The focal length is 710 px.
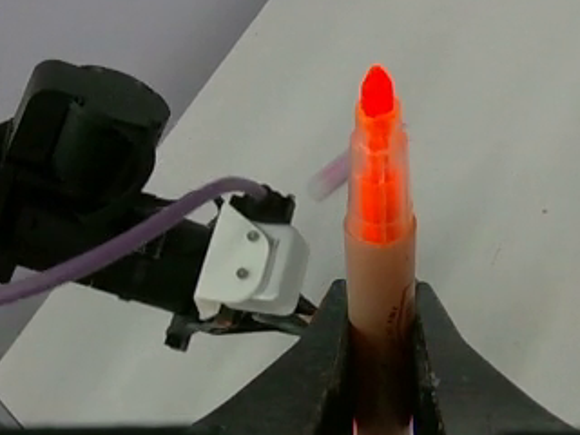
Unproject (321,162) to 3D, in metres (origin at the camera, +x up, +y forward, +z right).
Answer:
(0.052, 0.662, 0.031)

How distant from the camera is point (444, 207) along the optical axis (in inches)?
20.89

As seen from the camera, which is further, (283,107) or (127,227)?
(283,107)

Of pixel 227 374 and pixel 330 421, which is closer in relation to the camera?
pixel 330 421

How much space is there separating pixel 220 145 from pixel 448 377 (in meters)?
0.717

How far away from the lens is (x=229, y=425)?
0.080m

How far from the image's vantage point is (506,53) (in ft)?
1.917

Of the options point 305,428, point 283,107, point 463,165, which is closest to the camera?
point 305,428

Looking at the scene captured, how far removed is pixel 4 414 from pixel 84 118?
499mm

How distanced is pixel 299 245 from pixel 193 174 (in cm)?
44.4

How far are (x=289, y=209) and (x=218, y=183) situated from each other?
0.040 m

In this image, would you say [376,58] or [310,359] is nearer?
[310,359]

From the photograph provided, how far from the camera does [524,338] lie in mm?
426

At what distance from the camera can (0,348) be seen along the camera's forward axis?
88.7 cm

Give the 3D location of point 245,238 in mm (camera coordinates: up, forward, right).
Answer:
(-10, 361, -21)

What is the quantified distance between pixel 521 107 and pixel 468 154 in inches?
2.19

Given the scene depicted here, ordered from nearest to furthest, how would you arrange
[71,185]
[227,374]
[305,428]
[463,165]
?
[305,428], [71,185], [463,165], [227,374]

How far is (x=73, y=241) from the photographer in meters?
0.397

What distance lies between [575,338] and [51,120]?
1.024ft

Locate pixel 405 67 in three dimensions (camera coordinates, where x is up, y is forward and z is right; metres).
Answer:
(0.142, 0.663, 0.110)

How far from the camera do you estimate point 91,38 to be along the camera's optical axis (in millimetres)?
874

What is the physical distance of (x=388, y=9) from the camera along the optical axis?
742mm

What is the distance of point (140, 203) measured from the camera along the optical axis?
414 mm
